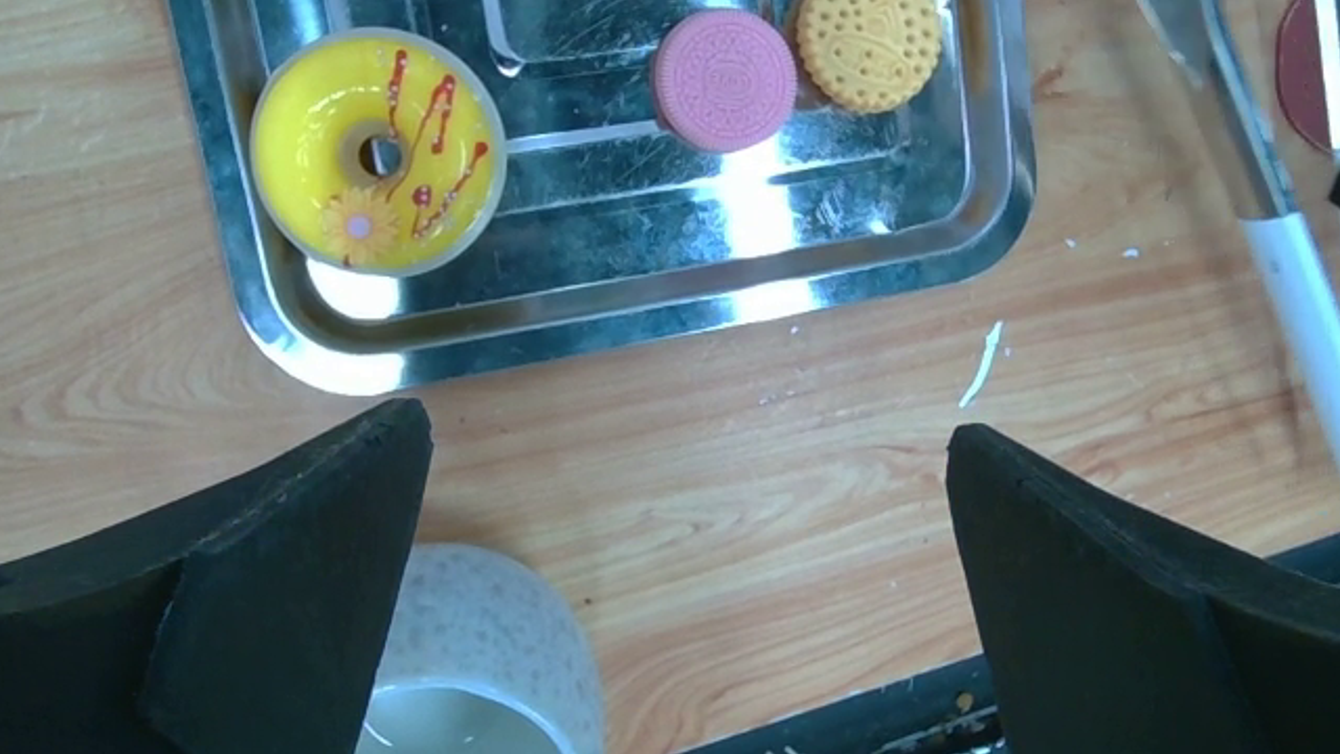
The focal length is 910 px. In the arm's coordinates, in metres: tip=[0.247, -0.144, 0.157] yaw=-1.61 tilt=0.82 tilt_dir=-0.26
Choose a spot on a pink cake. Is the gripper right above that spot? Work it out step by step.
Pink cake: at (727, 68)
Going straight down, the gripper lands at: (592, 345)
Error right in the image ≈ 0.042 m
Error up in the image ≈ 0.088 m
Image right, in the arm's axes = (cos(yaw), sin(yaw)) = (cos(-1.61), sin(-1.61)) = (-0.039, -0.999)
Image up, in the arm's axes = (-sin(yaw), cos(yaw)) = (0.999, -0.039)
Move = error right · image right + error up · image up = 0.042 · (-0.039, -0.999) + 0.088 · (0.999, -0.039) = (0.086, -0.045) m
New position = tip + move = (0.247, -0.144) + (0.086, -0.045) = (0.333, -0.189) m
Distance to move = √(0.086² + (-0.045)²) = 0.097 m
Lined up (within 0.02 m)? 0.097 ≥ 0.02, so no
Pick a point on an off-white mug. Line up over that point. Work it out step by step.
Off-white mug: at (480, 738)
Going straight down, the gripper lands at: (592, 345)
Error right in the image ≈ -0.035 m
Error up in the image ≈ -0.127 m
Image right, in the arm's axes = (cos(yaw), sin(yaw)) = (cos(-1.61), sin(-1.61)) = (-0.039, -0.999)
Image up, in the arm's axes = (-sin(yaw), cos(yaw)) = (0.999, -0.039)
Move = error right · image right + error up · image up = -0.035 · (-0.039, -0.999) + (-0.127) · (0.999, -0.039) = (-0.126, 0.040) m
New position = tip + move = (0.247, -0.144) + (-0.126, 0.040) = (0.121, -0.104) m
Distance to move = √((-0.126)² + 0.040²) = 0.132 m
Already lined up (within 0.02 m)? 0.132 ≥ 0.02, so no
